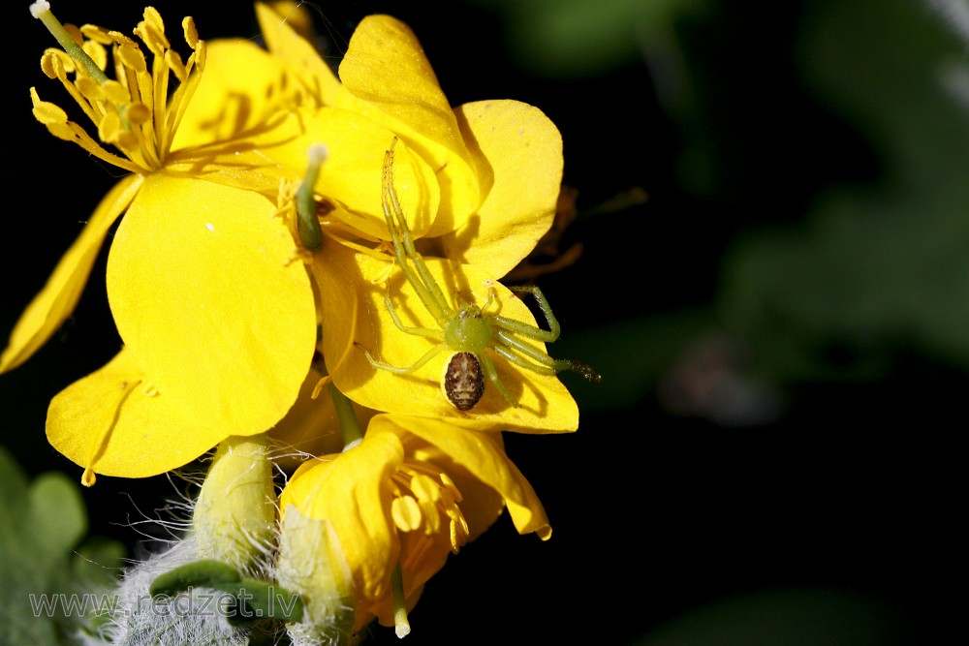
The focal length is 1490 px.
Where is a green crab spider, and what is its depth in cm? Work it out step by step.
Location: (465, 322)
Edge pixels: (382, 174), (517, 405)
Size in pixels = √((517 − 382)² + (405 − 174)²) = 268 px
Real size ≈ 1.1 cm
Depth = focal length × real size ÷ size in pixels = 1490 × 1.1 ÷ 268 = 6.1 cm
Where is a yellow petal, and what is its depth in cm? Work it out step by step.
Location: (401, 348)
Edge pixels: (312, 268), (578, 425)
Size in pixels = √((578 − 312)² + (425 − 268)²) = 309 px
Real size ≈ 1.2 cm
Depth = focal length × real size ÷ size in pixels = 1490 × 1.2 ÷ 309 = 5.8 cm
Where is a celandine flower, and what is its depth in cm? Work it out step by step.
Location: (439, 197)
Edge pixels: (265, 8), (517, 429)
Size in pixels = √((517 − 265)² + (429 − 8)²) = 491 px
Real size ≈ 2.0 cm
Depth = focal length × real size ÷ size in pixels = 1490 × 2.0 ÷ 491 = 6.1 cm
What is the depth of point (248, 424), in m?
0.055
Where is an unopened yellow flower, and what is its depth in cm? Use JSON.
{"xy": [408, 504], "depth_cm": 5.5}
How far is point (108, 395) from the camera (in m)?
0.060
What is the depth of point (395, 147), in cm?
5.9
